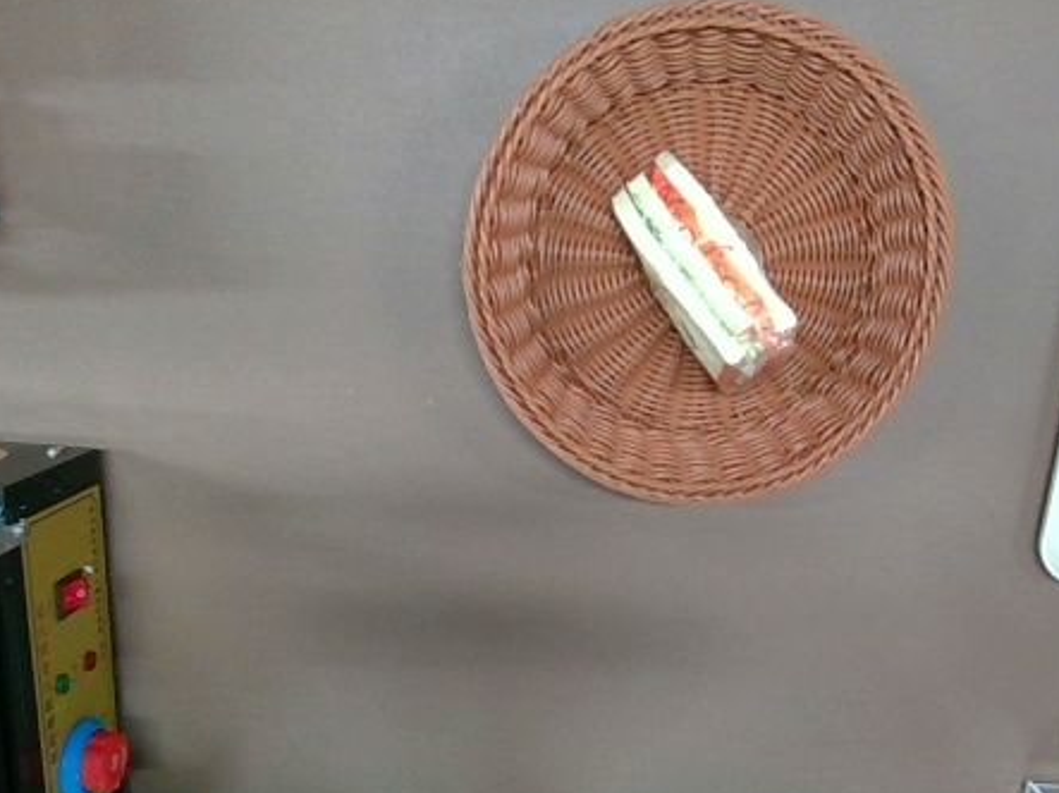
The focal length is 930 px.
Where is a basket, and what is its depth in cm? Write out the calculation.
Position in the image: (797, 130)
Edge pixels: (464, 250), (950, 250)
Apparent span = 950 − 464 = 486 px
Actual span ≈ 29.0 cm
Depth = focal length × actual span / apparent span = 930 × 29.0 / 486 = 55.5 cm
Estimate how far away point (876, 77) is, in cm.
52.6
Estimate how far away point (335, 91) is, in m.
0.573
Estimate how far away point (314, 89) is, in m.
0.572
